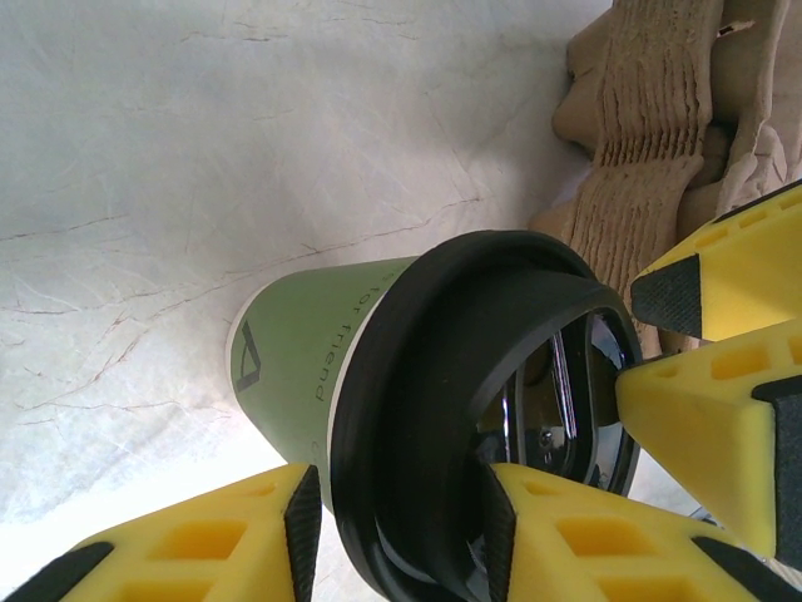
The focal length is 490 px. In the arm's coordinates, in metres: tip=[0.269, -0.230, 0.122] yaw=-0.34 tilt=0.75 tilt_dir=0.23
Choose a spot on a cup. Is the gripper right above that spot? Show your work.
Cup: pixel (302, 364)
Going straight down, the gripper lands at: (398, 489)
Error right in the picture ~ -0.002 m
Error up in the picture ~ 0.018 m
Picture right, in the arm's axes = (cos(yaw), sin(yaw)) = (cos(-0.34), sin(-0.34)) = (0.943, -0.333)
Picture up, in the arm's axes = (-sin(yaw), cos(yaw)) = (0.333, 0.943)
Move = error right * picture right + error up * picture up = -0.002 * (0.943, -0.333) + 0.018 * (0.333, 0.943) = (0.004, 0.018) m
Target = tip + move = (0.269, -0.230) + (0.004, 0.018) = (0.273, -0.212) m
Length of the move = sqrt(0.004**2 + 0.018**2) = 0.018 m
Lined up (within 0.02 m)? 0.018 < 0.02, so yes
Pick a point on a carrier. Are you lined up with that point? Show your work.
Carrier: pixel (652, 113)
Going straight down, the gripper lands at: (398, 489)
Error right in the picture ~ 0.177 m
Error up in the picture ~ 0.109 m
Picture right, in the arm's axes = (cos(yaw), sin(yaw)) = (cos(-0.34), sin(-0.34)) = (0.943, -0.333)
Picture up, in the arm's axes = (-sin(yaw), cos(yaw)) = (0.333, 0.943)
Move = error right * picture right + error up * picture up = 0.177 * (0.943, -0.333) + 0.109 * (0.333, 0.943) = (0.203, 0.044) m
Target = tip + move = (0.269, -0.230) + (0.203, 0.044) = (0.472, -0.186) m
Length of the move = sqrt(0.203**2 + 0.044**2) = 0.208 m
Lined up (within 0.02 m)? 0.208 >= 0.02, so no
